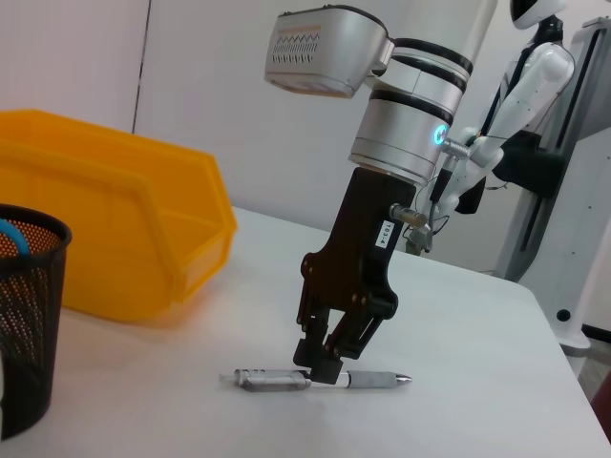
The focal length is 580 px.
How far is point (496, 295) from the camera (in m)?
0.700
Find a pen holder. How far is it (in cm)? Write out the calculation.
Location: (24, 323)
Edge pixels: (35, 211), (35, 424)
Size in the image = 424 - 211 = 213 px
Physical size ≈ 11.9 cm
Distance = focal length * physical size / size in the image = 580 * 11.9 / 213 = 32.4 cm
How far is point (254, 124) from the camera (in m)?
0.824
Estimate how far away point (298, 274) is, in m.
0.619
